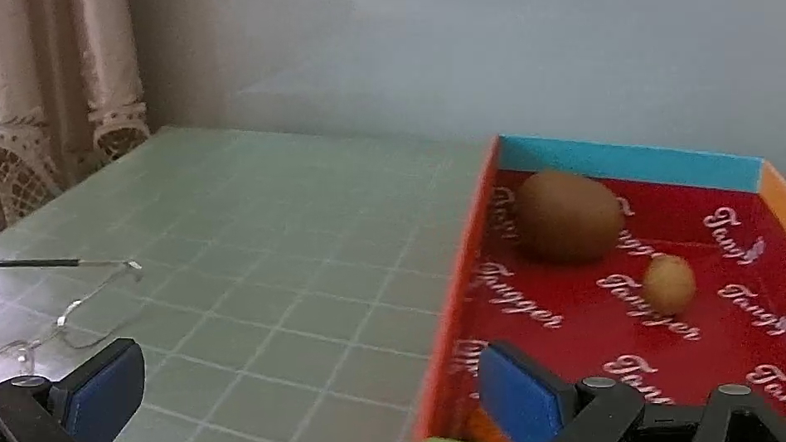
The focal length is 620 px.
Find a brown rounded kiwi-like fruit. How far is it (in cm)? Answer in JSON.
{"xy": [569, 216], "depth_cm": 29.1}
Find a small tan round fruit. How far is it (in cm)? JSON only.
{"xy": [670, 284], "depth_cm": 25.1}
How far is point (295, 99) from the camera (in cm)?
58.0
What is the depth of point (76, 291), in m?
0.322
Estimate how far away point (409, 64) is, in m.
0.522
